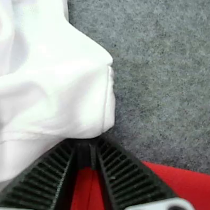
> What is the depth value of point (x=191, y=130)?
About 14.2 cm
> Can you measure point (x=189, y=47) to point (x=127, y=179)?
About 9.6 cm
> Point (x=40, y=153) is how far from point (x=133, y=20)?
About 9.8 cm
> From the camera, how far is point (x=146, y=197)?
About 8.5 cm
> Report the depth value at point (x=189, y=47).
About 15.1 cm
